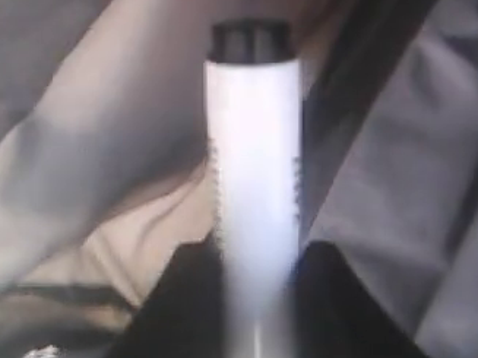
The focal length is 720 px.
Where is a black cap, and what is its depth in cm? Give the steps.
Location: (249, 41)
Edges: (211, 42), (291, 42)
Apparent size = 291 - 211 = 80 px
True size ≈ 1.2 cm
Depth = focal length × true size / apparent size = 720 × 1.2 / 80 = 10.8 cm
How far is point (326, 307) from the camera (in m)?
0.093
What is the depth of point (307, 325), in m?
0.099
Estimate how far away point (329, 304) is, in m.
0.094
